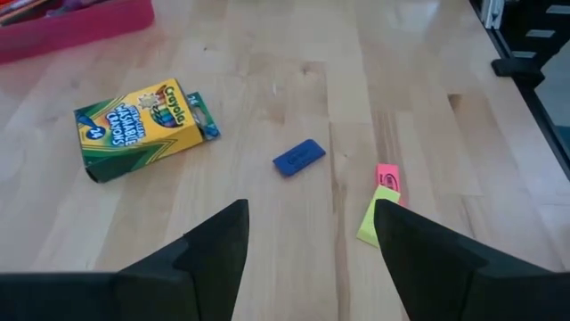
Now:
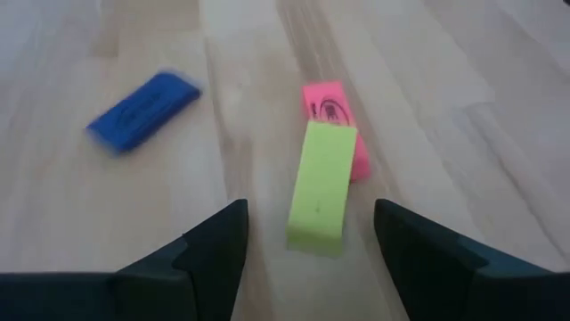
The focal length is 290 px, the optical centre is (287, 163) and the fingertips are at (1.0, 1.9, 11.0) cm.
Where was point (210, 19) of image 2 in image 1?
[333, 111]
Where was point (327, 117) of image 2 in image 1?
[387, 182]
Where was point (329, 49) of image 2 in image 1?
[396, 144]
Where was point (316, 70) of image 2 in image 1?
[386, 156]
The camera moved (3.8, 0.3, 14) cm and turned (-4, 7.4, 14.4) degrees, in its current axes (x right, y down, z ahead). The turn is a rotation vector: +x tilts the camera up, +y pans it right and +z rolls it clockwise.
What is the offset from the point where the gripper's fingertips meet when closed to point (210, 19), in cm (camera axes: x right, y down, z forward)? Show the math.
Same point in image 1: (333, 111)
Lens distortion: small
Corrected for the turn = (333, 111) rotated by (4, -7.4, -14.4) degrees = (279, 85)
Shift in x = 279 - 210 = 69 px
Pixels from centre = 279 - 287 = -8 px
Depth = (focal length * move right - pixels from centre * move ahead) / shift = (290 * 3.8 - (-8) * 14) / 69 = (1102 - (-112)) / 69 = 1214 / 69 = 17.6 cm
Right of the camera = (x - centre x) * depth / focal length = (210 - 287) * 17.6 / 290 = -4.7 cm
Down from the camera = (y - centre y) * depth / focal length = (19 - 163) * 17.6 / 290 = -8.7 cm
From the fingertips = (right, down, depth) - fingertips = (-4.7, -8.7, 17.6) - (1.0, 1.9, 11.0) = (-5.7, -10.6, 6.6) cm
Between the fingers? no
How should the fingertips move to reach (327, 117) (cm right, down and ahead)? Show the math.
Same point in image 1: (387, 182)
Lens distortion: small, but the point shifts too little to triangulate reliably
Depth by eye: about 12.8 cm
Right of the camera = (x - centre x) * depth / focal length = (327 - 287) * 12.8 / 290 = 1.8 cm
Down from the camera = (y - centre y) * depth / focal length = (117 - 163) * 12.8 / 290 = -2.0 cm
From the fingertips = (right, down, depth) - fingertips = (1.8, -2.0, 12.8) - (1.0, 1.9, 11.0) = (0.8, -3.9, 1.8) cm
Between the fingers? no
